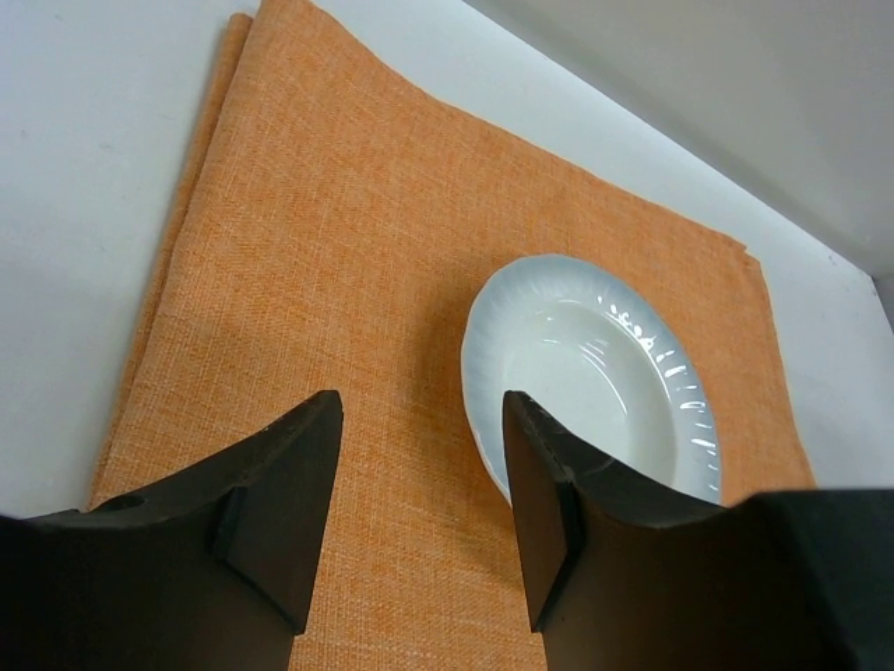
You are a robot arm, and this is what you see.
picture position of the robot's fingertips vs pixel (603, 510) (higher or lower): higher
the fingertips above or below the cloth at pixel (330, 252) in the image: below
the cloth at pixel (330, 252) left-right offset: 0.05 m to the left
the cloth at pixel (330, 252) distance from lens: 0.27 m
